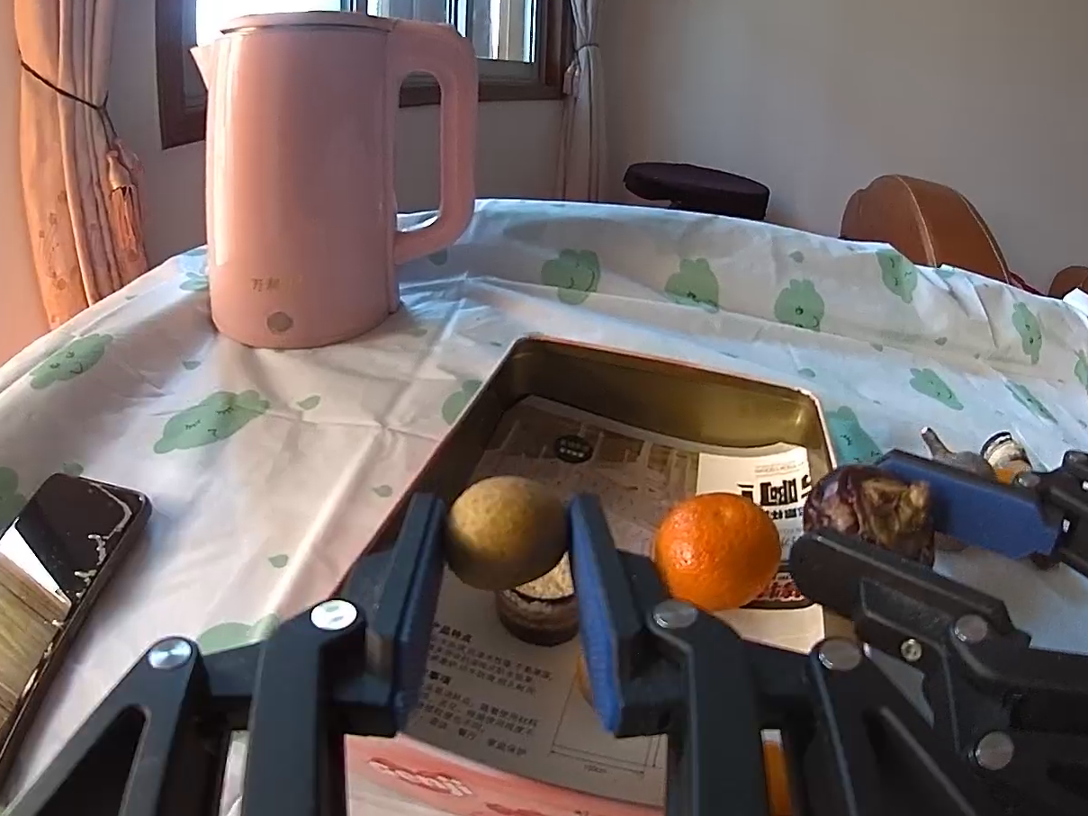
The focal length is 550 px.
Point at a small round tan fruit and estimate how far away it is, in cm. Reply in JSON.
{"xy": [508, 521], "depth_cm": 10.8}
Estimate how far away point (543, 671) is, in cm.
16.0
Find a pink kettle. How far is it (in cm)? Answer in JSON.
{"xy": [307, 249], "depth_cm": 32.2}
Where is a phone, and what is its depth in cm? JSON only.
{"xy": [77, 521], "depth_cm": 18.2}
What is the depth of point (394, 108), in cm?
33.0
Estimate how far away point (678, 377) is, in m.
0.252
